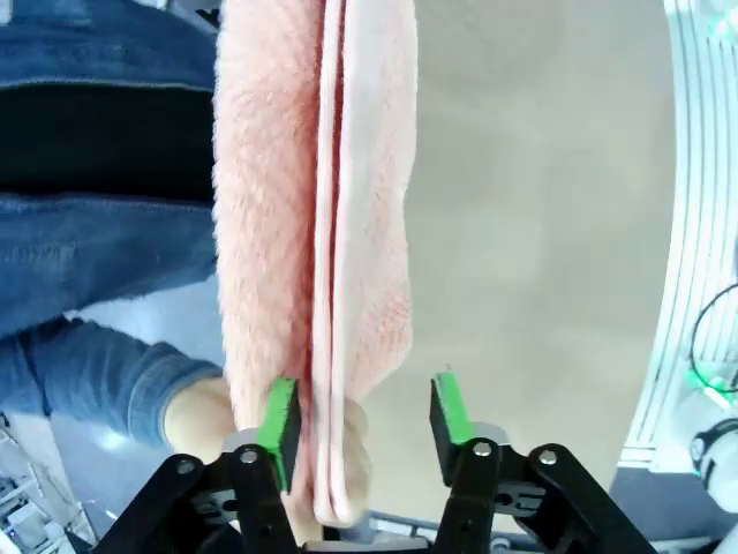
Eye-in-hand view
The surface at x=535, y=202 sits 51.4 cm from the camera.
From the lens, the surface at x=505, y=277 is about 54.5 cm away.
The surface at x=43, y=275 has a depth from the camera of 32.4 cm.
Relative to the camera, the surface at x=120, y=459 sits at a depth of 227.3 cm.
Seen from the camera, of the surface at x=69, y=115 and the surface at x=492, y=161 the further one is the surface at x=492, y=161.
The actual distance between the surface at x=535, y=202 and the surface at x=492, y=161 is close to 7.8 cm.
